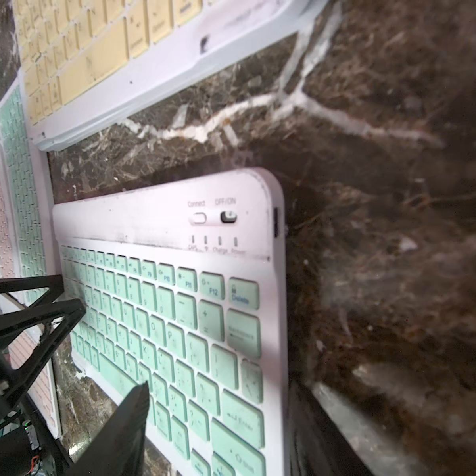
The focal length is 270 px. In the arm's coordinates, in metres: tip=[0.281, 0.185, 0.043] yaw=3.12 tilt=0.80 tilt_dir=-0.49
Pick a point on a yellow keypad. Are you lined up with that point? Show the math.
Yellow keypad: at (135, 18)
Spot straight below the gripper: (237, 380)
Gap right in the image ≈ -0.055 m
Gap up in the image ≈ 0.140 m
Image right, in the arm's axes = (cos(yaw), sin(yaw)) = (cos(3.12), sin(3.12)) = (-1.000, 0.022)
Image up, in the arm's axes = (-sin(yaw), cos(yaw)) = (-0.022, -1.000)
Move = gap right × image right + gap up × image up = -0.055 × (-1.000, 0.022) + 0.140 × (-0.022, -1.000) = (0.052, -0.141) m
Target = tip + move = (0.281, 0.185) + (0.052, -0.141) = (0.333, 0.044) m
Length of the move = √(0.052² + (-0.141)²) = 0.150 m
Lined up (within 0.02 m)? 0.150 ≥ 0.02, so no
